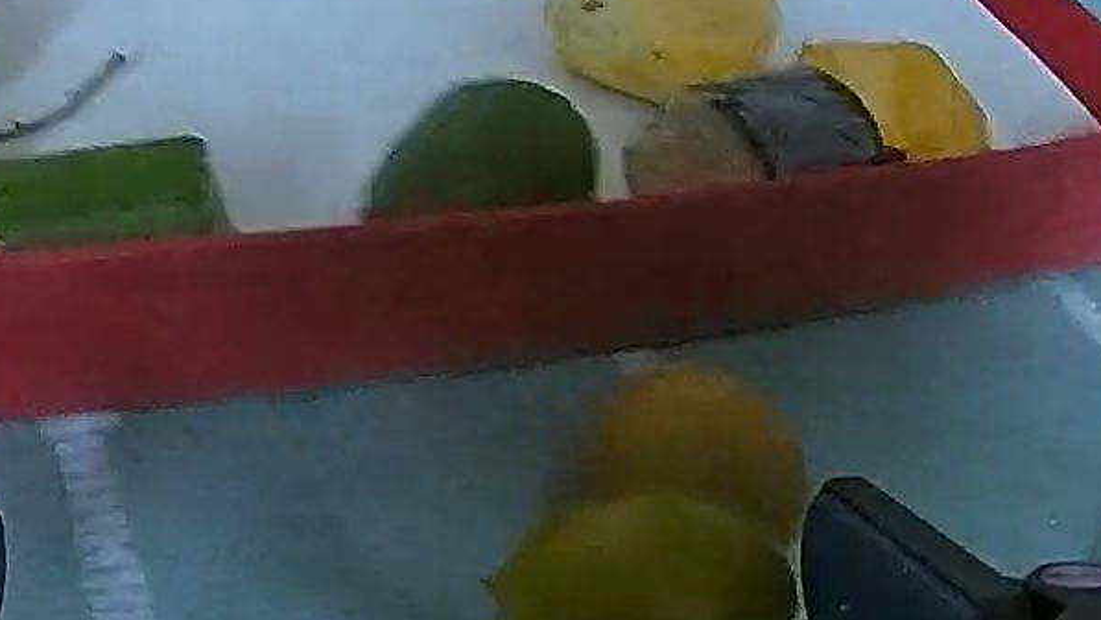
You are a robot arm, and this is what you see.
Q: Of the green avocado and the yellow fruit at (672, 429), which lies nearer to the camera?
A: The yellow fruit.
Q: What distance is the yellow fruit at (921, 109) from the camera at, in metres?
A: 0.251 m.
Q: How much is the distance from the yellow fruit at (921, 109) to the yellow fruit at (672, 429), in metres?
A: 0.108 m.
